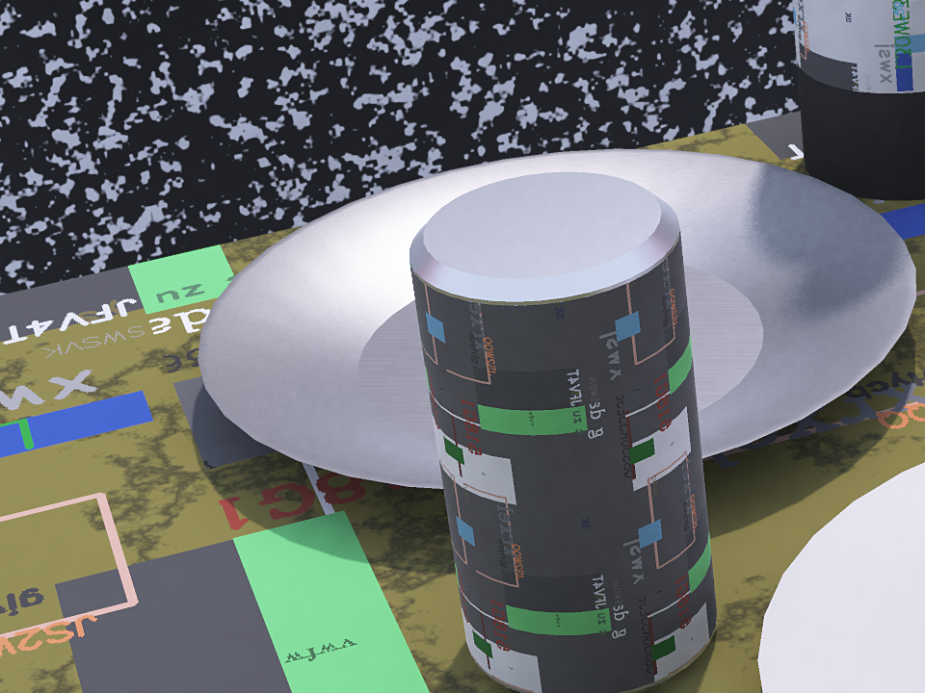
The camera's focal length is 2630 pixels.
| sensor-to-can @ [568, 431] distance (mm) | 624 |
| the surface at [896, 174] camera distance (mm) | 893 |
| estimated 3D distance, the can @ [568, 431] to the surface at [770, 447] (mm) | 156 |
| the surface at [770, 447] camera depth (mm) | 766 |
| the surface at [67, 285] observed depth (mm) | 921 |
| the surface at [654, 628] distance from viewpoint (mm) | 656 |
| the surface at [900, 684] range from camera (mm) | 643 |
